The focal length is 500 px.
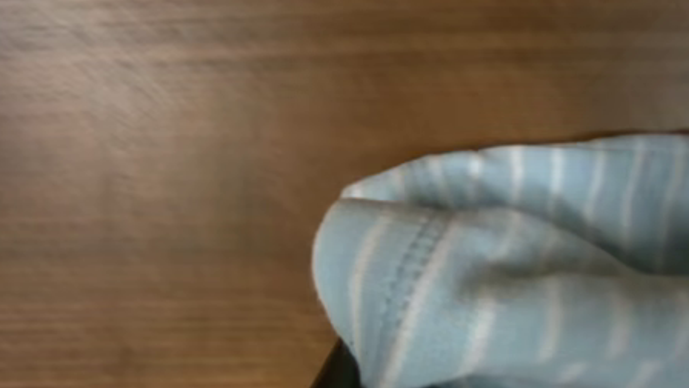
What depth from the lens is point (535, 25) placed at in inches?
4.57

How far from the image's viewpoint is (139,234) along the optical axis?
0.442 ft

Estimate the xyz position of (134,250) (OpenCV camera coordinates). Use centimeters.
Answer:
(-5.5, 1.5, 13.6)

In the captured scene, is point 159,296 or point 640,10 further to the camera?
point 159,296

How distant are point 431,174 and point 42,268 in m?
0.106

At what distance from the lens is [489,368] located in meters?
0.110

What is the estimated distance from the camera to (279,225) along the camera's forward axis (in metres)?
0.132

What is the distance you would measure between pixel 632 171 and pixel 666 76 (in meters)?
0.025

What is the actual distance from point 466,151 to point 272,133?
0.049 metres

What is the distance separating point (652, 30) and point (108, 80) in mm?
134

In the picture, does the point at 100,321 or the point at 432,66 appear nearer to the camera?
the point at 432,66

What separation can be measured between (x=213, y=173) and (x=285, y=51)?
36 mm

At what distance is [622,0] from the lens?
0.113 metres

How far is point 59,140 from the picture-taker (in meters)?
0.130

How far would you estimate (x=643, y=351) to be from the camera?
0.116 meters

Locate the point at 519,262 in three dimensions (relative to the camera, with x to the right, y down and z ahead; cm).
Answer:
(4.3, 1.7, 11.9)

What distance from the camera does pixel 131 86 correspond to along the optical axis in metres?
0.126

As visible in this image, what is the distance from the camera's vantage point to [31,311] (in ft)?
0.465

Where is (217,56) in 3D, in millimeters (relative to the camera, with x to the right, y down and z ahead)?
(-30, -33, 123)

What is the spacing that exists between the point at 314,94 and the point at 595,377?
0.319 ft

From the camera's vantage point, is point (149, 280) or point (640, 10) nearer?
point (640, 10)
